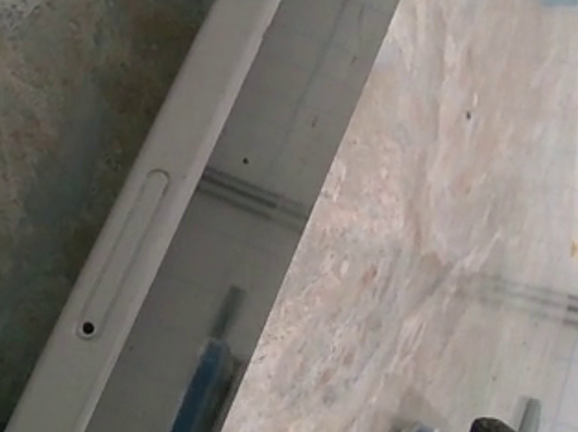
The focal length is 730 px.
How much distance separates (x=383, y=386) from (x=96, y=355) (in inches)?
7.87

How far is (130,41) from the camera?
10.0cm

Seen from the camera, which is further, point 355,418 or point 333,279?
point 355,418

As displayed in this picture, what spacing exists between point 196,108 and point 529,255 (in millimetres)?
487

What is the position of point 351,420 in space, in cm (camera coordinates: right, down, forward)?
(2.0, 6.5, 23.4)

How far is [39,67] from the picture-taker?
0.284 ft

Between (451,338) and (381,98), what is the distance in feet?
0.607

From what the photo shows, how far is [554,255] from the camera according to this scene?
0.693m

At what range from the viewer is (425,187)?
0.824 feet

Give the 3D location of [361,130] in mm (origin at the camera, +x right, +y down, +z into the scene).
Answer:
(18, -22, 187)

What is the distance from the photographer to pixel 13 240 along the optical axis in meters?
0.089

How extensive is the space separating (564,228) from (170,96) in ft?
2.308

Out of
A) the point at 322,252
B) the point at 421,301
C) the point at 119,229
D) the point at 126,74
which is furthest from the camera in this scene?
the point at 421,301

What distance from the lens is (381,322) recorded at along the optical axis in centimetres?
24.0

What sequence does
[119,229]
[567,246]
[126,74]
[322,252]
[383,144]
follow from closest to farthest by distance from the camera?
[119,229], [126,74], [322,252], [383,144], [567,246]

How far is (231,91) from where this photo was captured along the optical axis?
0.081 m

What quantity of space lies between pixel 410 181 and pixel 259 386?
96 mm

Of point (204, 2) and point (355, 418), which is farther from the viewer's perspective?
point (355, 418)

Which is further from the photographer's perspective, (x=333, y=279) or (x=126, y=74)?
(x=333, y=279)

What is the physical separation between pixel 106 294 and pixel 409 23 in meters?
0.152

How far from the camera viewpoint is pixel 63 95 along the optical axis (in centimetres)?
9.1

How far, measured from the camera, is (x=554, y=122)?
0.498 metres

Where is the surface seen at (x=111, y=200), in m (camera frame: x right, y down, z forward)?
(-0.026, -0.002, 0.104)
